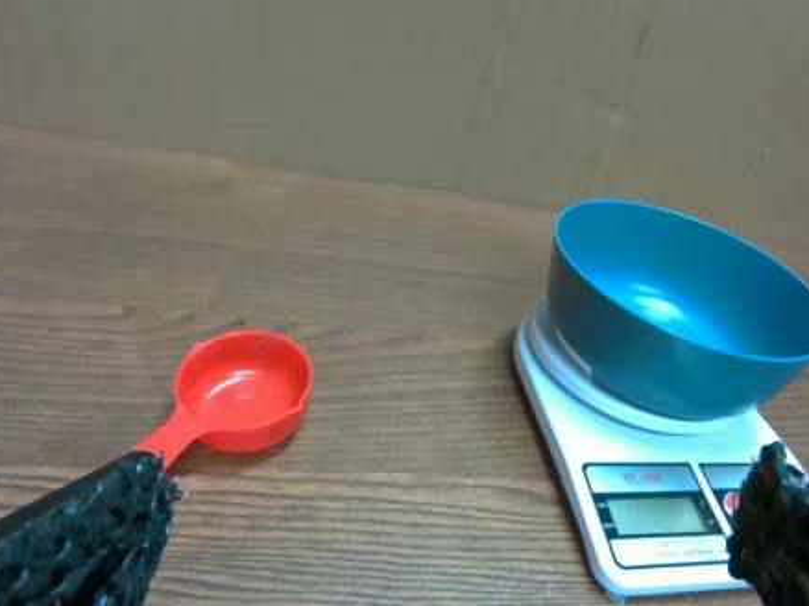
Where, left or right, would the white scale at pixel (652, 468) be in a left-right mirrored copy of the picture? Left
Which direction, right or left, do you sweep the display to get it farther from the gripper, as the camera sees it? Right
